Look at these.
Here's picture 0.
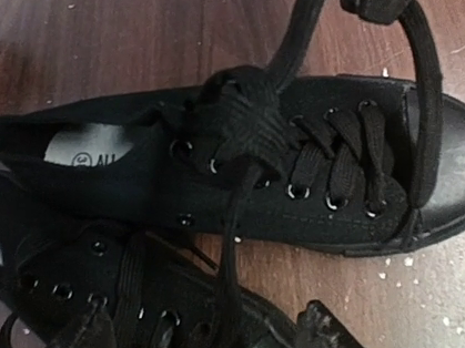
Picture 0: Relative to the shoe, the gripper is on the left.
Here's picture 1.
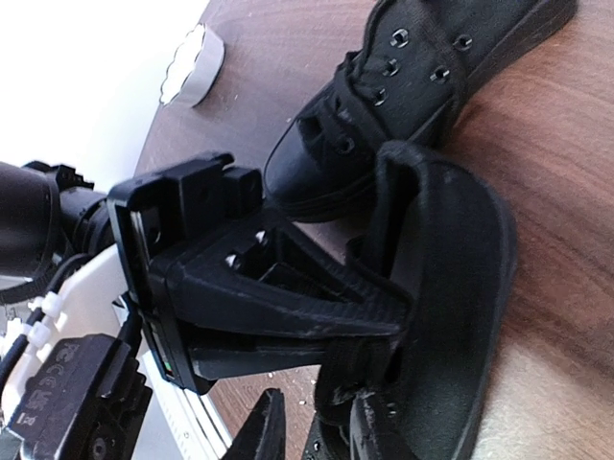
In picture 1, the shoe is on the right.
